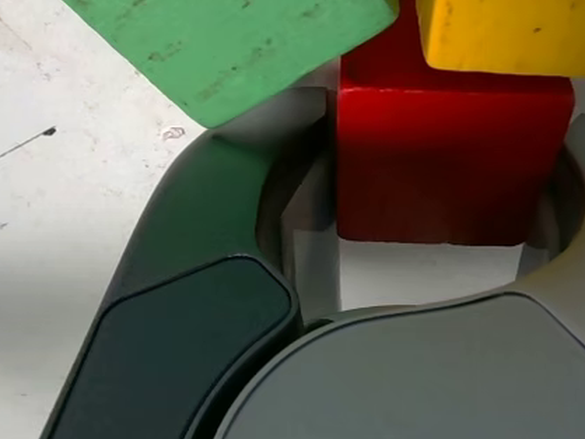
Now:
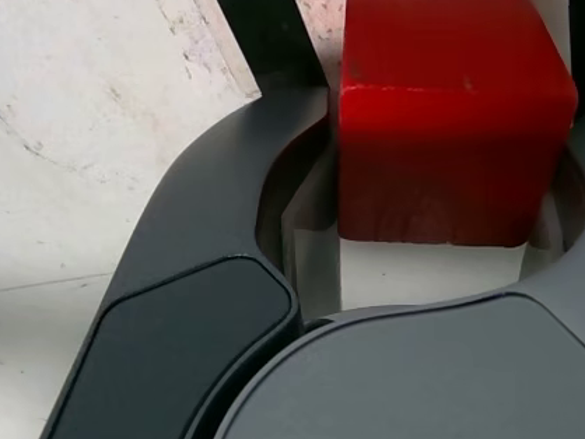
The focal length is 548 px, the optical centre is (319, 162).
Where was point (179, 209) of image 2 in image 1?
on the gripper
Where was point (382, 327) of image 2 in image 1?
on the gripper
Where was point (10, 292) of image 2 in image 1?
out of view
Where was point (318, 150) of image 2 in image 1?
on the gripper
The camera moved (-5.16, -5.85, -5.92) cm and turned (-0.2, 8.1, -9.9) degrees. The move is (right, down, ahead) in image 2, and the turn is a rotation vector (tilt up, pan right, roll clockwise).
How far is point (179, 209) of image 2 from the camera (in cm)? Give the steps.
In image 1: it moves with the camera, so can't triangulate
Estimated depth ≈ 8.4 cm
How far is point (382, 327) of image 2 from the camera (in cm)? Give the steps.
In image 1: it moves with the camera, so can't triangulate
Estimated depth ≈ 6.2 cm
